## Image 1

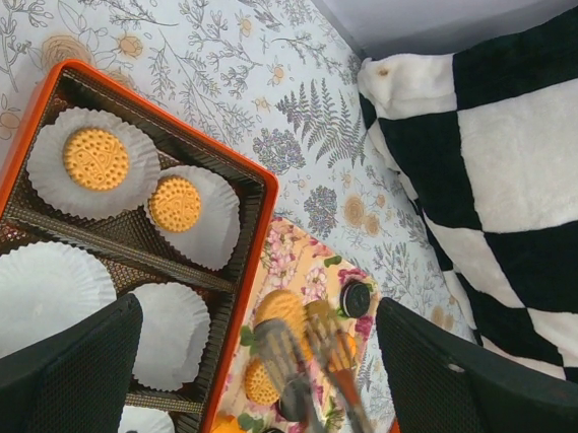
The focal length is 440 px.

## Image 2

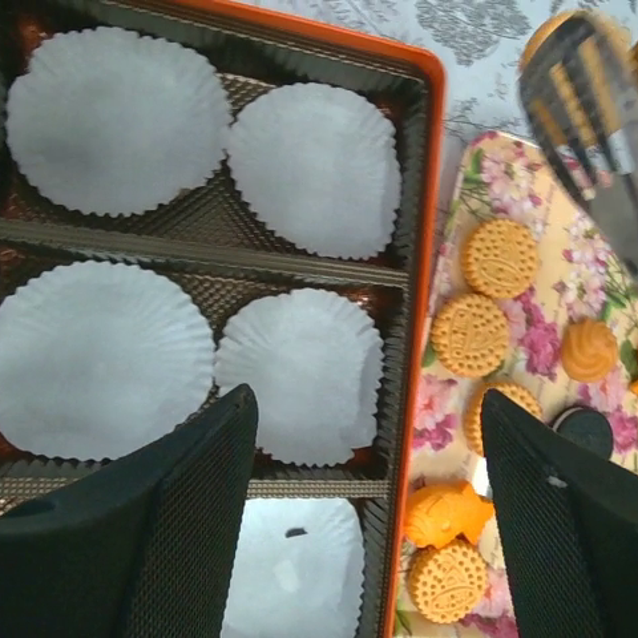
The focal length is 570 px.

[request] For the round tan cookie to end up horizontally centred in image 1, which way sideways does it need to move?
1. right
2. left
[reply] 1
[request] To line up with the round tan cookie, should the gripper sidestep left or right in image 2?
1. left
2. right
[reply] 2
